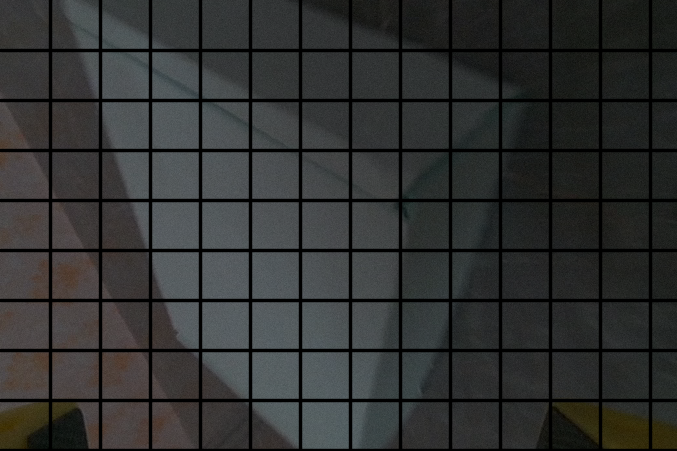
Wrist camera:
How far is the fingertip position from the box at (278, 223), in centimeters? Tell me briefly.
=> Distance from the fingertips to the box at (278, 223): 4.2cm.
